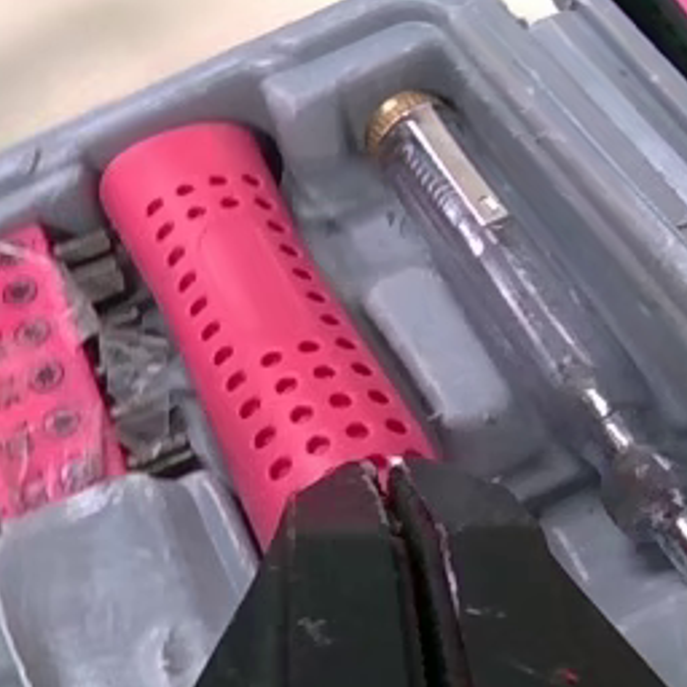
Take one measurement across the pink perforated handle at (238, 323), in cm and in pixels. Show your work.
Physical size ≈ 2.0 cm
Endpoints: (183, 353), (323, 279)
Size in pixels = √((323 − 183)² + (353 − 279)²) = 158 px
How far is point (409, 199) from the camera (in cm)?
13.2
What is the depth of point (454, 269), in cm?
12.6
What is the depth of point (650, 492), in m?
0.104
